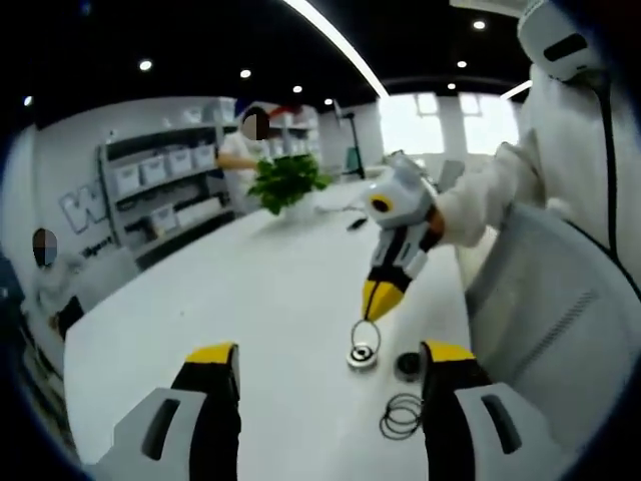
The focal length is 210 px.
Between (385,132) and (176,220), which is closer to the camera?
(176,220)

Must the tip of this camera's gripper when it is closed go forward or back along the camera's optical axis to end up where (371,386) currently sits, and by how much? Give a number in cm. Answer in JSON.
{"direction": "forward", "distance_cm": 10.5}

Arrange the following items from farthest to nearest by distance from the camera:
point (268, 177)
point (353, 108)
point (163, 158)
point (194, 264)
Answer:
point (353, 108) > point (163, 158) > point (268, 177) > point (194, 264)

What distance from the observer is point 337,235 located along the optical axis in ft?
2.35

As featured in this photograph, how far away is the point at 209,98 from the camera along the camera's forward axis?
2.32 metres

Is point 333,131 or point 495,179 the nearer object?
point 495,179

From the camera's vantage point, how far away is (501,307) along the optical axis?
0.23 m

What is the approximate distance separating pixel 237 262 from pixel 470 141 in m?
5.23

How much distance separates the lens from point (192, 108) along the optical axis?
68.09 inches

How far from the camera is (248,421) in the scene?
186 mm

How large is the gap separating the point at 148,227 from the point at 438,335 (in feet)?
8.80

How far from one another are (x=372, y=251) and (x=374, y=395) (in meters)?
0.40

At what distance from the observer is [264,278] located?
531 millimetres

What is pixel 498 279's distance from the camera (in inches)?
10.25

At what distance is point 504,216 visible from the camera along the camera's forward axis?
25.9 cm

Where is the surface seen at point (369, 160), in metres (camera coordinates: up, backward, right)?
(2.007, -4.736, 1.030)

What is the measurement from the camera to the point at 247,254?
2.317 feet

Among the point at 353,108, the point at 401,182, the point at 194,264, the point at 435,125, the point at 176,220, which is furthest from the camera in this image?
the point at 353,108

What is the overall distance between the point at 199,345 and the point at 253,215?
1.07m

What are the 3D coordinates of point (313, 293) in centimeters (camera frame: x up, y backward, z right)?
(-9.9, -43.7, -2.4)

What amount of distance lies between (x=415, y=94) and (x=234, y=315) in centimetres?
548.3

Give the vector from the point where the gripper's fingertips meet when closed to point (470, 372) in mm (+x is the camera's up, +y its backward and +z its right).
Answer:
(5, 53, 57)

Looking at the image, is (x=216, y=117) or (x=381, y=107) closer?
(x=216, y=117)

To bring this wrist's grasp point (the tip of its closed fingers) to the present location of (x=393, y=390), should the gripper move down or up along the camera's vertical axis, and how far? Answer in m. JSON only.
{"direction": "down", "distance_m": 0.118}

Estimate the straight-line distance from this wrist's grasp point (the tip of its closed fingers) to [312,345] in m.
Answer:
0.21

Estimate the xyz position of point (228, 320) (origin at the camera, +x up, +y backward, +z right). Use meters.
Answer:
(-0.153, -0.386, -0.198)

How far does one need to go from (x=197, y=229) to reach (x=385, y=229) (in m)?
2.83
